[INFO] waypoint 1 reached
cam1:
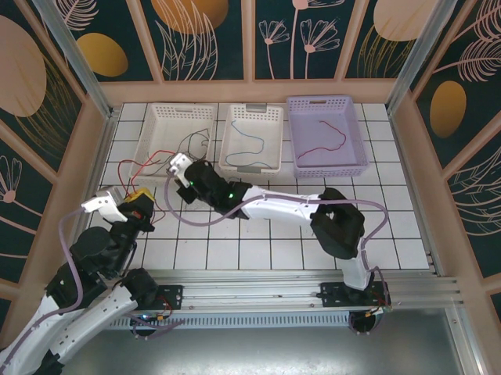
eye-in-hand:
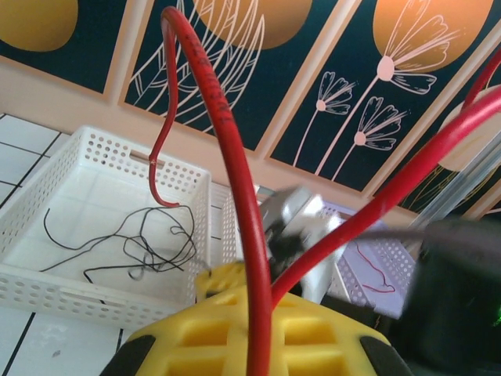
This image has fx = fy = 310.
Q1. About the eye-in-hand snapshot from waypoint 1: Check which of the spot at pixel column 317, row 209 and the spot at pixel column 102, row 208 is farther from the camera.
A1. I'd go with the spot at pixel column 102, row 208.

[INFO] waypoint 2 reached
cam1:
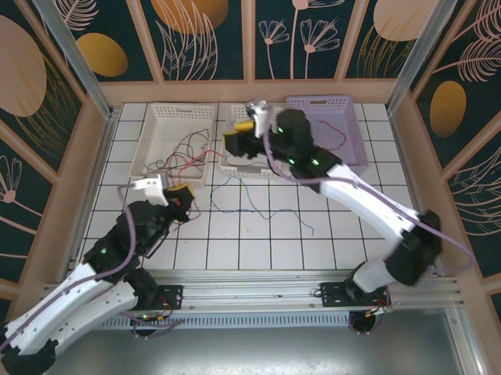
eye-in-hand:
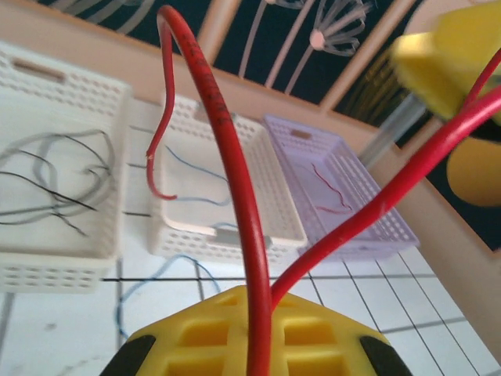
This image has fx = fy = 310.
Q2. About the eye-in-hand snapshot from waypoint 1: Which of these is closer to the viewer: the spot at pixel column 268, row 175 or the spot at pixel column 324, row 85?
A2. The spot at pixel column 324, row 85 is closer.

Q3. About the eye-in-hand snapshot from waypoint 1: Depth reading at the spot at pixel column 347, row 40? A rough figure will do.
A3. Maybe 63 centimetres.

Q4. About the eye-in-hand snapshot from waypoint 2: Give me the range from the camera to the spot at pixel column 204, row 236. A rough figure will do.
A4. That's 37 centimetres.

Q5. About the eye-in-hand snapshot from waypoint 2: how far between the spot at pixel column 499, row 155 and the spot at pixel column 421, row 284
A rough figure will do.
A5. Roughly 35 centimetres in a straight line.

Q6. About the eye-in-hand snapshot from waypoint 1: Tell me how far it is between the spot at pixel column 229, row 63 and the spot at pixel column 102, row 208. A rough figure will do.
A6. Approximately 37 centimetres.

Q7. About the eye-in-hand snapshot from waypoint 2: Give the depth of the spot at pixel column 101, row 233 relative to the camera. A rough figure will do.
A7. The spot at pixel column 101, row 233 sits about 38 centimetres away.

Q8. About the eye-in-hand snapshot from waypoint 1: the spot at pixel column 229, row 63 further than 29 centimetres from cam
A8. yep

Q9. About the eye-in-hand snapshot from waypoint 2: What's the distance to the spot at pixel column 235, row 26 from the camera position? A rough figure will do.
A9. The depth is 58 centimetres.

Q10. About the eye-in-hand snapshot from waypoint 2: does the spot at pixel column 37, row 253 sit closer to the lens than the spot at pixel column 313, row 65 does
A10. yep

